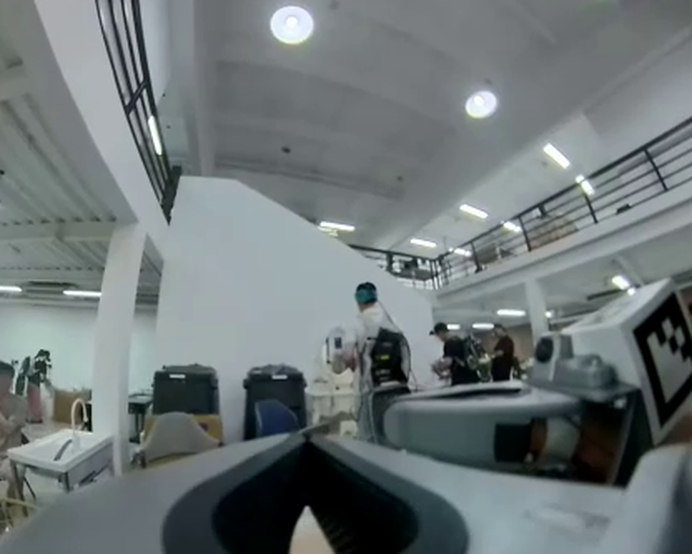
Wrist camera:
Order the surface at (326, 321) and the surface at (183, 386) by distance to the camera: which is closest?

The surface at (183, 386)

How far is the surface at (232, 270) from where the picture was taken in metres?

2.88 metres

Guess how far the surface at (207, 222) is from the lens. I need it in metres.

2.94 metres

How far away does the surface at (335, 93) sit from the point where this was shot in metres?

4.37 metres

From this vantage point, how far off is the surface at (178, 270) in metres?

2.59 metres

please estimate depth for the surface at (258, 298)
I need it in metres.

2.92 metres

